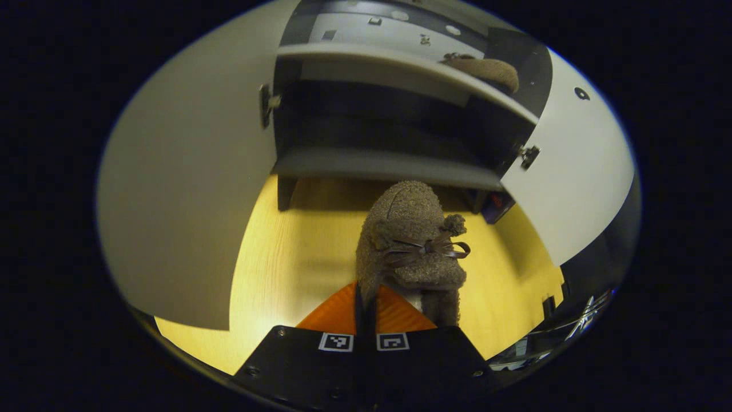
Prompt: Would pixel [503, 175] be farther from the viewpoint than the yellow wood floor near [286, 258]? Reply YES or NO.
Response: YES.

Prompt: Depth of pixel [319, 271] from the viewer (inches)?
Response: 11.8 inches.

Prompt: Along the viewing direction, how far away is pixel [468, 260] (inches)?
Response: 14.1 inches.

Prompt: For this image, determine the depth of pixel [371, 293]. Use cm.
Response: 11.9 centimetres.

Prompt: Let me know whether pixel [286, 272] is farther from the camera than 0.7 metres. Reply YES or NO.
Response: NO.

